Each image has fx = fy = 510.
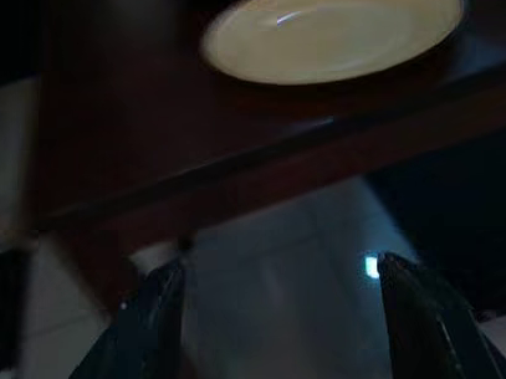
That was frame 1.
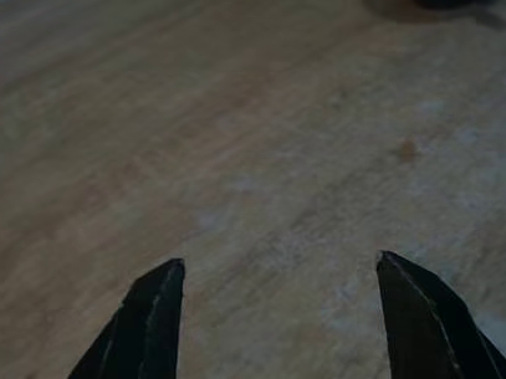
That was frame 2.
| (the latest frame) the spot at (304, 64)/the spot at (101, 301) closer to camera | the spot at (101, 301) |
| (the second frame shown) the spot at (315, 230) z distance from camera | 8.9 in |
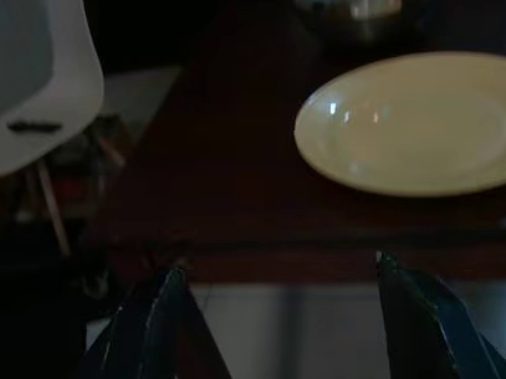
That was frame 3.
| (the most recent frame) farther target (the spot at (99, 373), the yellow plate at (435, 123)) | the yellow plate at (435, 123) |
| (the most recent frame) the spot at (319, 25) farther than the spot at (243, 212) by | 5.9 in |
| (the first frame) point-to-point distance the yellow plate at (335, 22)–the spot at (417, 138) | 6.3 in |
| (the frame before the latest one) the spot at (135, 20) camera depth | 17.3 in |
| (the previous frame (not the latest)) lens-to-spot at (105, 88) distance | 14.2 in |
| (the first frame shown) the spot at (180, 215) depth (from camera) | 14.8 in |
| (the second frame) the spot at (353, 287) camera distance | 7.9 in |
